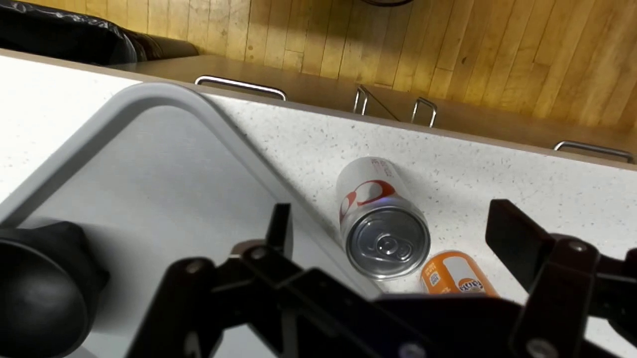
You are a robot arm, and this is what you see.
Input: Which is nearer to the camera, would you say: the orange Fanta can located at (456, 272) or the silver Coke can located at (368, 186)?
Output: the silver Coke can
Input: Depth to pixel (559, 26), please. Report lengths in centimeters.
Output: 111.6 centimetres
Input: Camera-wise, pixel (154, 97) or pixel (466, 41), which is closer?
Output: pixel (154, 97)
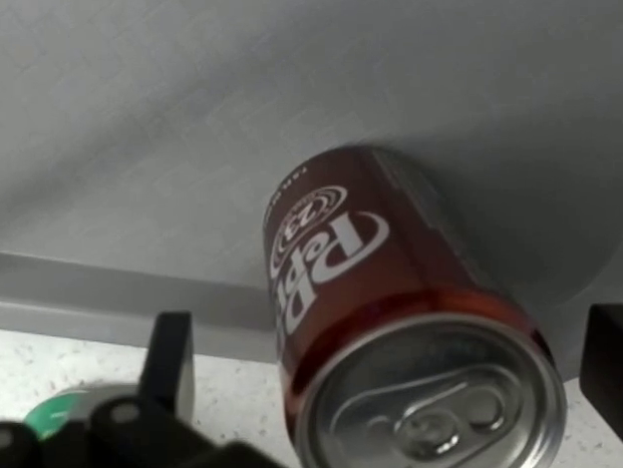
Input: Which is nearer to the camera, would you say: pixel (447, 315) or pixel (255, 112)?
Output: pixel (447, 315)
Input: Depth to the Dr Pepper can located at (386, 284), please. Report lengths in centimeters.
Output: 14.9 centimetres
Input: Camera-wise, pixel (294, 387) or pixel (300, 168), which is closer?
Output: pixel (294, 387)
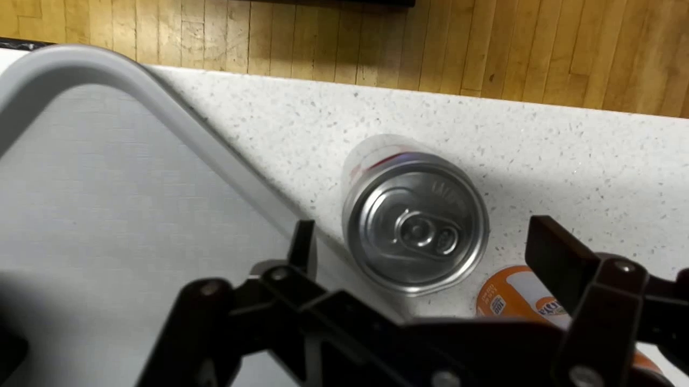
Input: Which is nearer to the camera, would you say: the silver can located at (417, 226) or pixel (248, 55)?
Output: the silver can located at (417, 226)
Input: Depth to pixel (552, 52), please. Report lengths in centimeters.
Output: 109.6 centimetres
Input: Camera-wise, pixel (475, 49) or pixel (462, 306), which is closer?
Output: pixel (462, 306)
